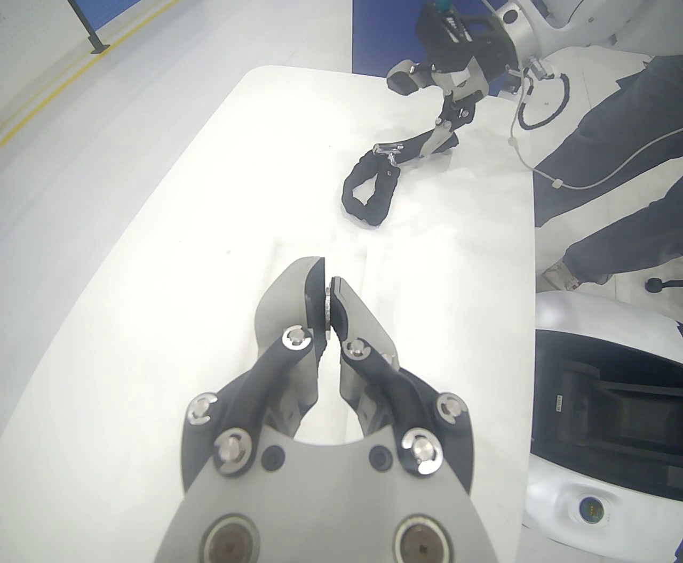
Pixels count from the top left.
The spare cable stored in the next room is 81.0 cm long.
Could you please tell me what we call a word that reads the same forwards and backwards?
A palindrome

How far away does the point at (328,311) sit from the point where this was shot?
About 11.6 cm from the camera.

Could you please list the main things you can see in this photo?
Robot grippers, white table, black looped object, person's legs

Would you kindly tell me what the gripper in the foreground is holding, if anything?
Nothing that can be seen

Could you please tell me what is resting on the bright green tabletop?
The tabletop is actually white, and a black looped object is resting on it.

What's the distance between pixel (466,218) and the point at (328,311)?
It's about 34.3 cm.

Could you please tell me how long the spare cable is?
81.0 cm

